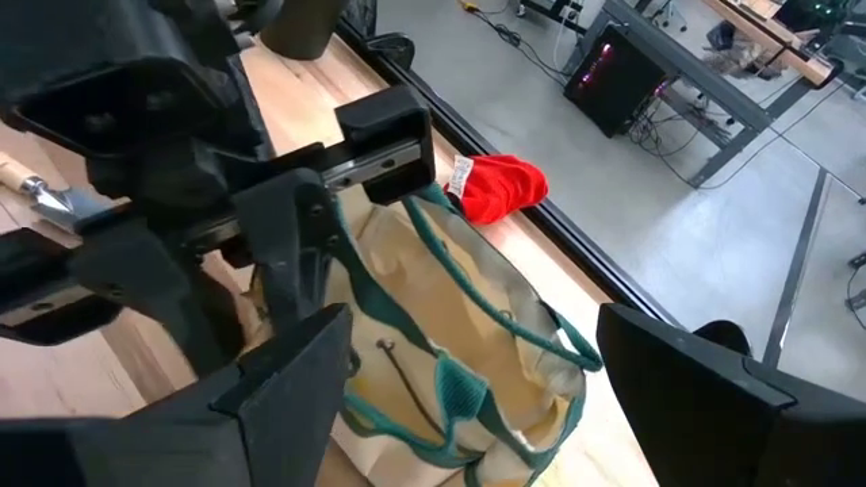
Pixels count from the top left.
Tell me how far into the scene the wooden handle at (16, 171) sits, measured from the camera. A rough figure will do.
31 cm

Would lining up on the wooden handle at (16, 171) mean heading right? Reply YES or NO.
NO

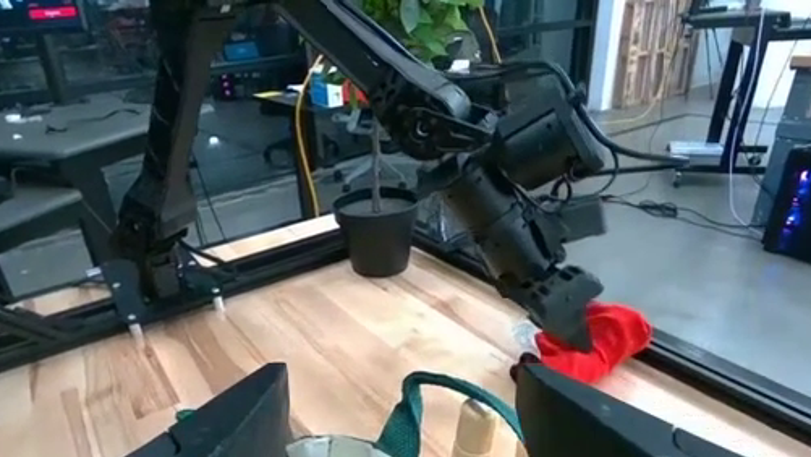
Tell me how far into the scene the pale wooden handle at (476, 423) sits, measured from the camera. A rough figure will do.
23 cm

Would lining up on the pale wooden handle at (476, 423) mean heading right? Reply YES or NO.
YES

